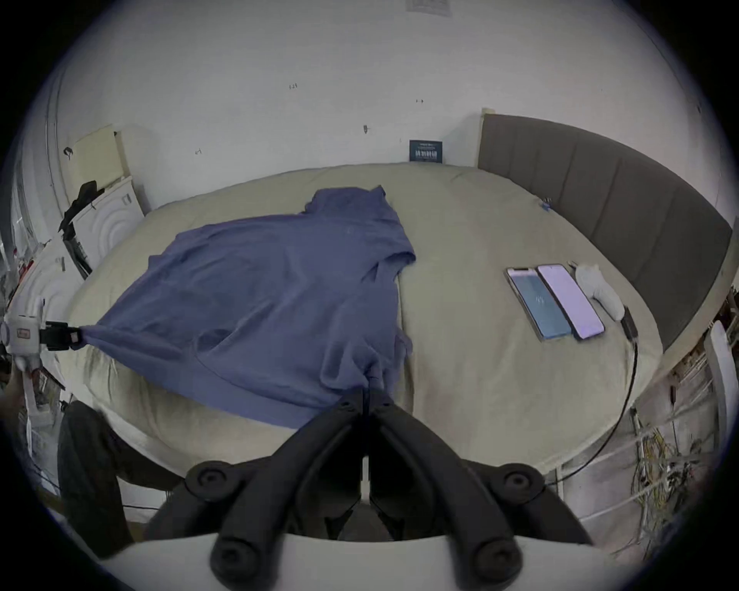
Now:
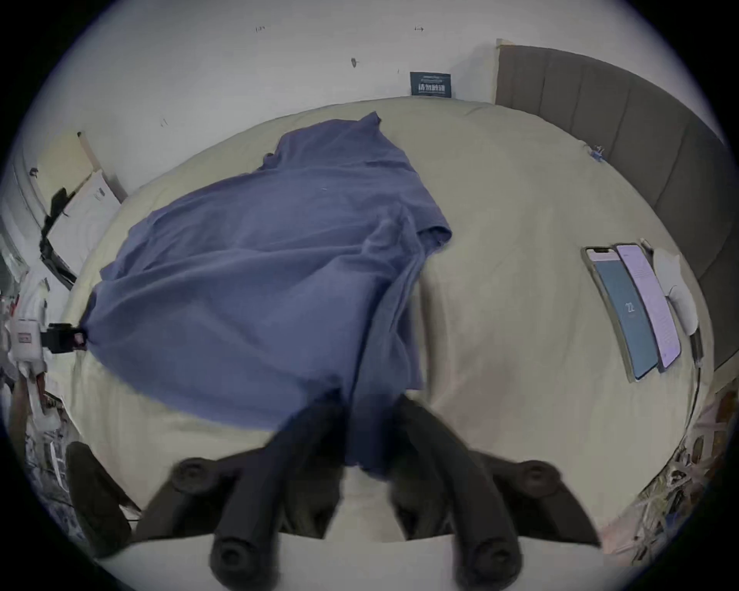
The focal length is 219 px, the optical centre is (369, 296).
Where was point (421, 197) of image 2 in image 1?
[403, 239]
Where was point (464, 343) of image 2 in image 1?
[420, 307]
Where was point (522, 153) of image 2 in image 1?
[480, 213]
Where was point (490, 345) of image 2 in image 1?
[433, 309]
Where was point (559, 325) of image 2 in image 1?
[477, 304]
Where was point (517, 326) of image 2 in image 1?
[449, 302]
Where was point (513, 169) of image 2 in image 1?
[468, 225]
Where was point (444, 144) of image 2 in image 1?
[425, 209]
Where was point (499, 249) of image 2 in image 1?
[444, 269]
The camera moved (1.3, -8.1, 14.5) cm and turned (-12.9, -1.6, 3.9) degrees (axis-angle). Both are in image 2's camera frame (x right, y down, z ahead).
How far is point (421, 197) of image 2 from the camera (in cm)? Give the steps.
Match in image 1: (403, 239)
Lens distortion: too large to triangulate
Depth ~ 18.7 cm
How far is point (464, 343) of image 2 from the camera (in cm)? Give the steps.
Match in image 1: (420, 307)
Lens distortion: too large to triangulate
Depth ~ 12.6 cm
